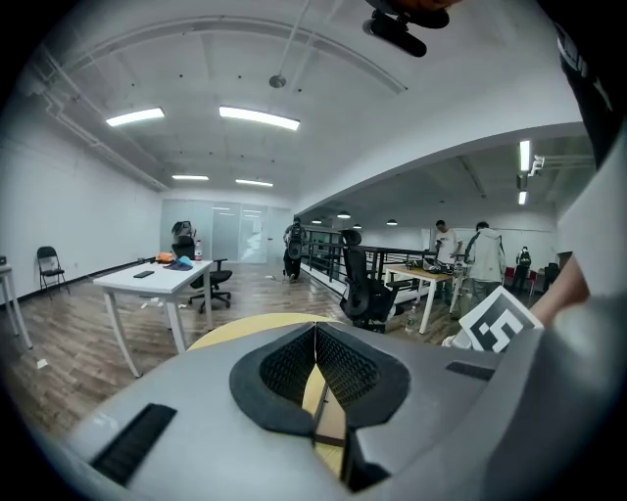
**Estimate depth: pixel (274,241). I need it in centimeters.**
580.2 centimeters.

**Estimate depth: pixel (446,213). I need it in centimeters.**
512.6 centimeters.

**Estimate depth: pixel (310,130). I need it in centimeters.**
299.5 centimeters.

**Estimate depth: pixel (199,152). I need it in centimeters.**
355.7 centimeters.

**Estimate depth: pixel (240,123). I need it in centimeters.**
263.2 centimeters.

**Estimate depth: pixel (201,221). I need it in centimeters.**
461.4 centimeters.

